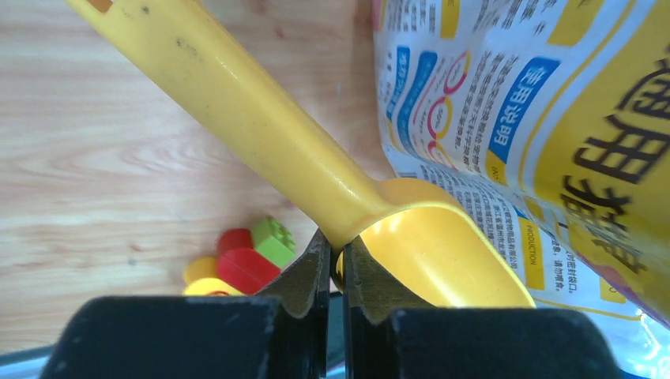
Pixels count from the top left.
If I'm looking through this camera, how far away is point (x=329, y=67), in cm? 26.9 cm
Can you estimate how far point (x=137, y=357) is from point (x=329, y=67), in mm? 265 mm
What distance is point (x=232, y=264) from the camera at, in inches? 11.1 in
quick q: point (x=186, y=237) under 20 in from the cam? yes
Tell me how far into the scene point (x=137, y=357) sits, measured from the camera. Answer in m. 0.030 m
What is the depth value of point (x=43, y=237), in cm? 25.2 cm
